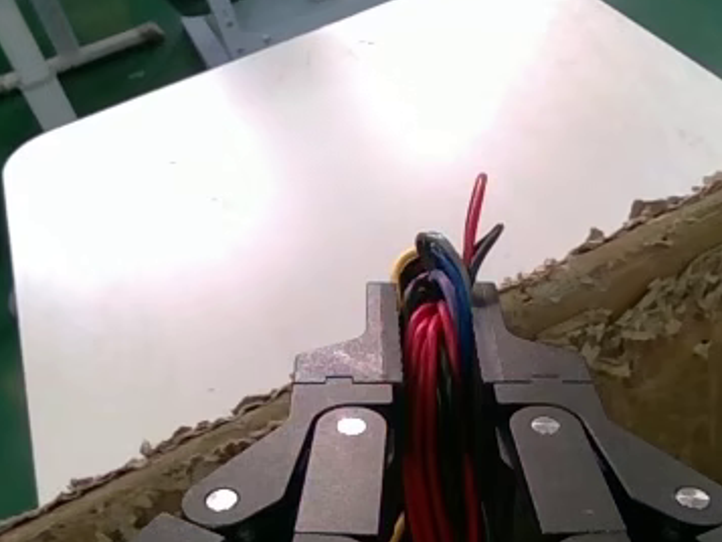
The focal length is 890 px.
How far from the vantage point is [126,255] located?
0.70 m

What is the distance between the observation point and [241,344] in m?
0.60

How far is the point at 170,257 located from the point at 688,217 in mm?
530

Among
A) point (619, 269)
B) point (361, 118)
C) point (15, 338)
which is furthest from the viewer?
point (15, 338)

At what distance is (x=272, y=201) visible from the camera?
2.321 feet

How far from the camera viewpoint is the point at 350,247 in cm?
64.2

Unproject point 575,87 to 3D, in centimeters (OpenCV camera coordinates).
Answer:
(17.4, -14.8, 71.7)

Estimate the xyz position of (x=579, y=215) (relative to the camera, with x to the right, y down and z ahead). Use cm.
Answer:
(15.1, -3.8, 60.8)

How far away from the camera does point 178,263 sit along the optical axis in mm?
676

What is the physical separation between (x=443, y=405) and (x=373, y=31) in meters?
0.76

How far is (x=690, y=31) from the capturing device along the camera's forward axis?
6.782 feet

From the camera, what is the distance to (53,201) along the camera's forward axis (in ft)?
2.57

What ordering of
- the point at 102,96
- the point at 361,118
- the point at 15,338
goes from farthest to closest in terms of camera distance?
the point at 102,96 > the point at 15,338 > the point at 361,118

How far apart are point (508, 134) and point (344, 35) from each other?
257mm

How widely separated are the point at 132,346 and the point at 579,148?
0.36 meters

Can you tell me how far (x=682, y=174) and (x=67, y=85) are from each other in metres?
2.16

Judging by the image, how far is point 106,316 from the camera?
653 millimetres

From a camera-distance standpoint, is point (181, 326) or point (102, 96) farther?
point (102, 96)

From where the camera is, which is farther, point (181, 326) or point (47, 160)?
point (47, 160)

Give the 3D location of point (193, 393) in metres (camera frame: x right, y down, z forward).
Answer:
(-0.109, 0.080, 0.576)

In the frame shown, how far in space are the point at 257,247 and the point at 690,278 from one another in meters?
0.49

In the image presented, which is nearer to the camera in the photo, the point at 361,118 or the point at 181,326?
the point at 181,326

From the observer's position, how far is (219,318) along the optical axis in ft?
2.04
